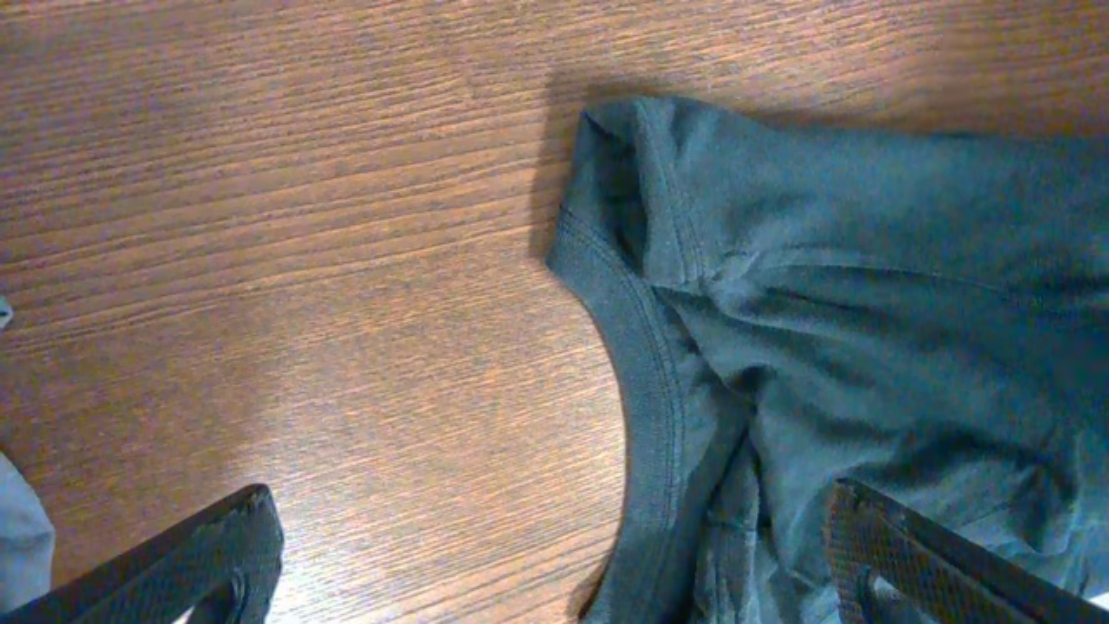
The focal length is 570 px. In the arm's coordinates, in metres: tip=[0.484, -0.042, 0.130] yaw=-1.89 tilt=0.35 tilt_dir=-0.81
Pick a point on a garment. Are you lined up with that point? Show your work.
Garment: pixel (837, 279)
Spot straight below the gripper: (498, 345)
Error right in the picture: about 0.150 m
Error up in the picture: about 0.026 m
Picture right, in the arm's axes = (cos(yaw), sin(yaw)) = (cos(-1.89), sin(-1.89)) = (-0.314, -0.949)
Picture up, in the arm's axes = (-sin(yaw), cos(yaw)) = (0.949, -0.314)
Move = error right * picture right + error up * picture up = 0.150 * (-0.314, -0.949) + 0.026 * (0.949, -0.314) = (-0.022, -0.151) m
New position = tip + move = (0.484, -0.042) + (-0.022, -0.151) = (0.462, -0.193) m
Length of the move = sqrt((-0.022)^2 + (-0.151)^2) = 0.153 m
Lined up (within 0.02 m)? 0.153 >= 0.02, so no
